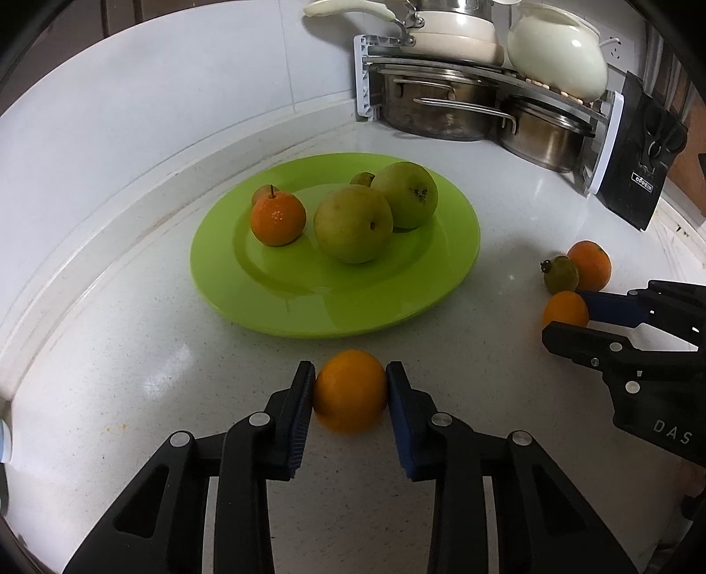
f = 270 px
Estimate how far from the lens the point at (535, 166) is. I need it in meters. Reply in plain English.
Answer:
The distance between the lens and the point at (535, 166) is 0.302 m.
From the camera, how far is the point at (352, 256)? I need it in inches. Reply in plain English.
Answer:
Looking through the camera, the point at (352, 256) is about 6.2 in away.
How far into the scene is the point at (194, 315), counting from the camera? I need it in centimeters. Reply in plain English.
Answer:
The point at (194, 315) has a depth from the camera of 16.6 cm.
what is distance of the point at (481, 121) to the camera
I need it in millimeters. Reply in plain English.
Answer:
Relative to the camera, the point at (481, 121) sits at a depth of 318 mm.
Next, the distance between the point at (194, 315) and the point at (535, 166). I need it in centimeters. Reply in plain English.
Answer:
Straight-line distance, the point at (194, 315) to the point at (535, 166): 46.2 cm.
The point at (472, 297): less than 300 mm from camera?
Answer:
Yes.
